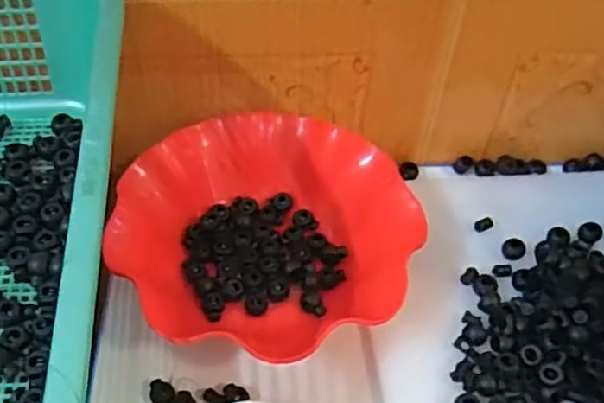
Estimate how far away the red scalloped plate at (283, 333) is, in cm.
51.4
